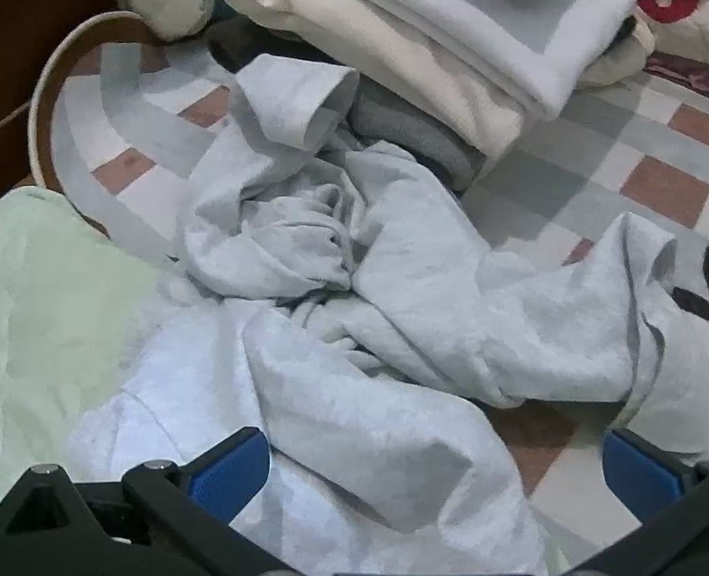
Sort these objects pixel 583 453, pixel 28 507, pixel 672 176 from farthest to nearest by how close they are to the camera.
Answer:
1. pixel 672 176
2. pixel 583 453
3. pixel 28 507

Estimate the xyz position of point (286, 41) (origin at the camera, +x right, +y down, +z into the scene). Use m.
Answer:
(-0.062, -0.206, 0.401)

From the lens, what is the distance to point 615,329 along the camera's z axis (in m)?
0.25

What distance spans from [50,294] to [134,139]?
268mm

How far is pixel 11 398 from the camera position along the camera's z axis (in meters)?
0.33

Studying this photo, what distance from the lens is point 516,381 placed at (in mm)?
256

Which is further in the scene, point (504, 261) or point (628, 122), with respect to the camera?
point (628, 122)

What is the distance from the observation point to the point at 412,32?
326mm

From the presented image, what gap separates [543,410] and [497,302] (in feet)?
0.29

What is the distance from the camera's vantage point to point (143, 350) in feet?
0.86

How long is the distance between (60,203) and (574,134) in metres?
0.53

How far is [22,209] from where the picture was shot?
45.1 centimetres

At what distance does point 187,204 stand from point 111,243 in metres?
0.15

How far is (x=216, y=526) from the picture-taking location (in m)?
0.08

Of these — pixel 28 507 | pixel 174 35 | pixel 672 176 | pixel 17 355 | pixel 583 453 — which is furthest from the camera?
pixel 174 35

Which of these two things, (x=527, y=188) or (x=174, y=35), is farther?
(x=174, y=35)

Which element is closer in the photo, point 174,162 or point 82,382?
point 82,382

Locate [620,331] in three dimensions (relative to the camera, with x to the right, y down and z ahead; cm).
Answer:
(13.9, 2.2, 24.6)

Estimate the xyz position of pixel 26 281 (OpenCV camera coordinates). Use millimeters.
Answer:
(-292, -10, 394)

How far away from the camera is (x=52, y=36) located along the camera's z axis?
540 mm

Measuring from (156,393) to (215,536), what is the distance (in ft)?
0.56

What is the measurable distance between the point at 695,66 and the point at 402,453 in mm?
648

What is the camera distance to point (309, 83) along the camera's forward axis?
0.30m
